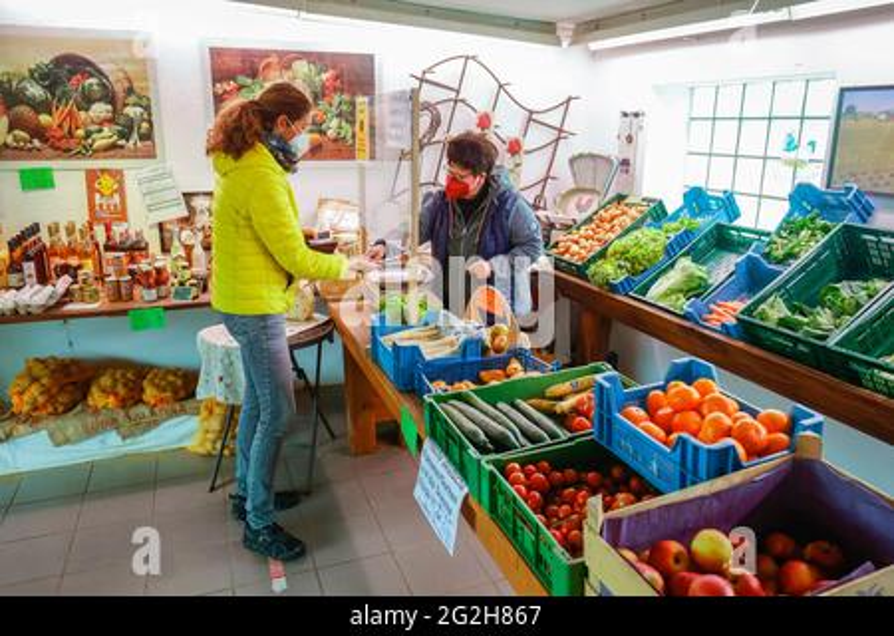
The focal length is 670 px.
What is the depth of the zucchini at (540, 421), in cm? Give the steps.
Endpoints: (516, 399), (562, 437)
True span ≈ 16.6 cm
Span in pixels = √((562 − 516)² + (437 − 399)²) = 60 px
Distance = focal length × true span / span in pixels = 670 × 16.6 / 60 = 185.4 cm
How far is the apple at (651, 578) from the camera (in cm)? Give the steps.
Endpoints: (636, 562), (664, 593)
True span ≈ 6.6 cm
Span in pixels = √((664 − 636)² + (593 − 562)²) = 42 px
Distance = focal length × true span / span in pixels = 670 × 6.6 / 42 = 105.3 cm
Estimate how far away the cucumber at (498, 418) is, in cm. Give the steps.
Endpoints: (468, 392), (529, 446)
True span ≈ 22.2 cm
Span in pixels = √((529 − 468)² + (446 − 392)²) = 81 px
Distance = focal length × true span / span in pixels = 670 × 22.2 / 81 = 183.6 cm
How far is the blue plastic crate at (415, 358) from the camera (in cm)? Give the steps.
Endpoints: (370, 351), (485, 351)
True span ≈ 37.4 cm
Span in pixels = 485 − 370 = 115 px
Distance = focal length × true span / span in pixels = 670 × 37.4 / 115 = 217.9 cm
